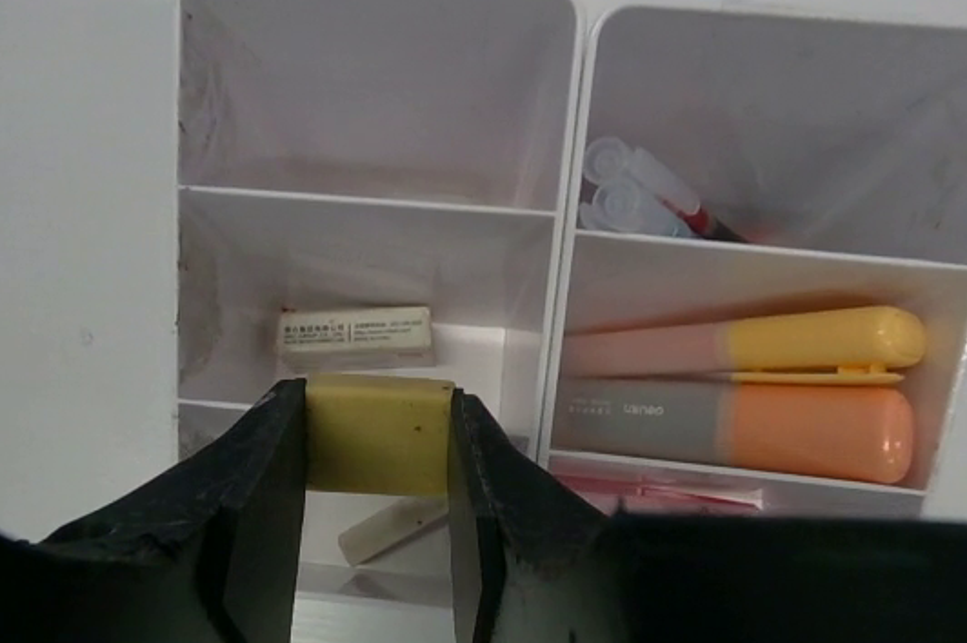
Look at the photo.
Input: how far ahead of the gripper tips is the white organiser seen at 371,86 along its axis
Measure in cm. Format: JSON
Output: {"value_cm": 9.9}
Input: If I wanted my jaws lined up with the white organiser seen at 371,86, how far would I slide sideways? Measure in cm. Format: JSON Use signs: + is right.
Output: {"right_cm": -0.5}
